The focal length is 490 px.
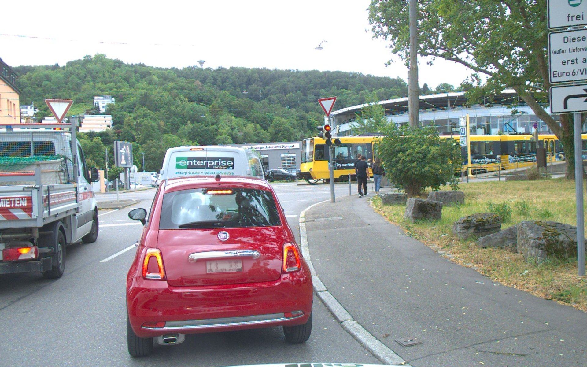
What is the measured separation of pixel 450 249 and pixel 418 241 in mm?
871

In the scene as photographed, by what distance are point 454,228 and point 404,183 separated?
8.91 metres

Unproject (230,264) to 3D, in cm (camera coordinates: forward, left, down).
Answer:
(408, 56, 66)

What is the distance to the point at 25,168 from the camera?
7865 mm

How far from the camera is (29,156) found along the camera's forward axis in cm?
857

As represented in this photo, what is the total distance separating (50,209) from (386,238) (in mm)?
6131

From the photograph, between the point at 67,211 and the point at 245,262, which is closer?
the point at 245,262

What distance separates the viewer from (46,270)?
6.40 meters

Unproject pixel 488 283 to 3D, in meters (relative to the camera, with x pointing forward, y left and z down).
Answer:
(6.15, -2.37, 1.23)

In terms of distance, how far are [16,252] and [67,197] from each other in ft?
5.24

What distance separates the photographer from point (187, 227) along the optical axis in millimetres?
4089

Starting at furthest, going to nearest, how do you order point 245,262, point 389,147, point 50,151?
point 389,147, point 50,151, point 245,262

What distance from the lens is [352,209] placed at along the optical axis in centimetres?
1570

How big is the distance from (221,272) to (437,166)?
48.1 feet

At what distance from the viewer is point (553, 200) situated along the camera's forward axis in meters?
14.3

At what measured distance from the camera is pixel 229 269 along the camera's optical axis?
4001mm

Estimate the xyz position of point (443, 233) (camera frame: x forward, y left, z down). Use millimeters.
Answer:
(9676, -2844, 986)

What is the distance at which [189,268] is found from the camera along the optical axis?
3.97 metres

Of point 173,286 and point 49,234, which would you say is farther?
point 49,234

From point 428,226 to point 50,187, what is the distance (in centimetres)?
736

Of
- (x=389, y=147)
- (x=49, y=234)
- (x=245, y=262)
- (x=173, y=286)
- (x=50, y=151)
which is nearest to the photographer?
(x=173, y=286)

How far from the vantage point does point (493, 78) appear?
17.9m

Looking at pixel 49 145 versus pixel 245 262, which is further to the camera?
pixel 49 145
